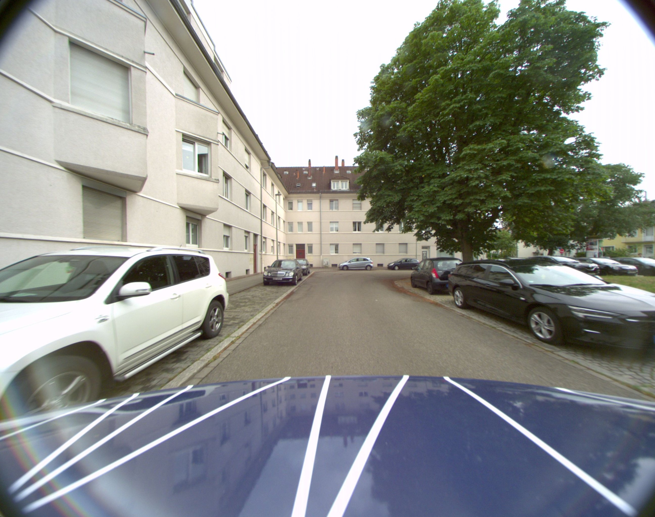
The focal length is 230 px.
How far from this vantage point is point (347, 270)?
2756 centimetres

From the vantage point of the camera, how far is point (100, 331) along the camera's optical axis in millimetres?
2290

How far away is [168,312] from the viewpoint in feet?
10.4

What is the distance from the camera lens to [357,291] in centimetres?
1104

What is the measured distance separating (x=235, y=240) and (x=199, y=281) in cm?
1058

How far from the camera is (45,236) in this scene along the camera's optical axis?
493cm

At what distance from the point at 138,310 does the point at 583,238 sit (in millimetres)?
48430

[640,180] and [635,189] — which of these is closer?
[640,180]

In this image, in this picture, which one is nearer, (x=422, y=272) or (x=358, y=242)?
(x=422, y=272)

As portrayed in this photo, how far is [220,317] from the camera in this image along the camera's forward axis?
4.69 m

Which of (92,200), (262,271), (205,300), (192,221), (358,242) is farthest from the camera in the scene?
(358,242)

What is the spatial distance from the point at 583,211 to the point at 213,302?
44.8 metres

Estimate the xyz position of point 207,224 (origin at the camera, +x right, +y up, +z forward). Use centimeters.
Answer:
(-599, 181, 1133)

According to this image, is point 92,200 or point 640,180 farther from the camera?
point 640,180

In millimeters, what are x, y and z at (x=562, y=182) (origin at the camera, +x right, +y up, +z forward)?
(10662, 3560, 10496)

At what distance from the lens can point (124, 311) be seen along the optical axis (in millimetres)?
2407

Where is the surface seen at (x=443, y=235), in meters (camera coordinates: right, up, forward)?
(8.26, 1.82, 16.63)

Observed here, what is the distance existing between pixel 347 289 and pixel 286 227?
2164 cm

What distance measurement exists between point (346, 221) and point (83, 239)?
27444mm

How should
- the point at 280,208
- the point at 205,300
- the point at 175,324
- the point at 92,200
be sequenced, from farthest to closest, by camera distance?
1. the point at 280,208
2. the point at 92,200
3. the point at 205,300
4. the point at 175,324

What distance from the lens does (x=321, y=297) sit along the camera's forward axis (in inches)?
379

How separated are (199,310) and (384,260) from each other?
29190 millimetres

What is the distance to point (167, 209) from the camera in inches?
338
